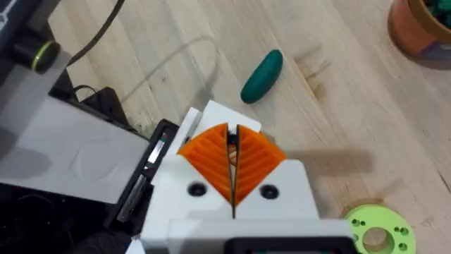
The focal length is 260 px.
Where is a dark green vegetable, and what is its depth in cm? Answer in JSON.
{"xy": [262, 80], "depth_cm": 37.0}
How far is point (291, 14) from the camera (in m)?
0.403
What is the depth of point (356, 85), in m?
0.375
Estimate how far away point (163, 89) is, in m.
0.430
